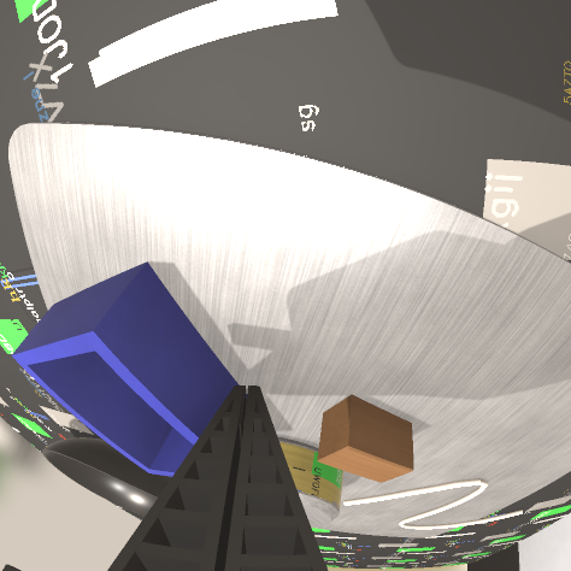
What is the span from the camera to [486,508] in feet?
0.729

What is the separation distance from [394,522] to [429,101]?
347mm

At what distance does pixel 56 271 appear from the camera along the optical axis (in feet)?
0.391

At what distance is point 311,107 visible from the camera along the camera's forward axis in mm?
73

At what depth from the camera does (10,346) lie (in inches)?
6.98

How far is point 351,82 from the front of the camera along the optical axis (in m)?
0.068

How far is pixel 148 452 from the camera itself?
0.155 meters

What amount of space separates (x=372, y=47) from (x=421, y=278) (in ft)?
0.216

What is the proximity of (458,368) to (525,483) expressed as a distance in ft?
0.618

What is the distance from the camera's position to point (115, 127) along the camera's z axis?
8.0 cm

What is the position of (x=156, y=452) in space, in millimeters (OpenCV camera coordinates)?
(-72, 93, 159)

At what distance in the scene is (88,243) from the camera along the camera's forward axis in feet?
0.352

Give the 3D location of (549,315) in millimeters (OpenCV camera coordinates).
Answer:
(95, 9, 93)
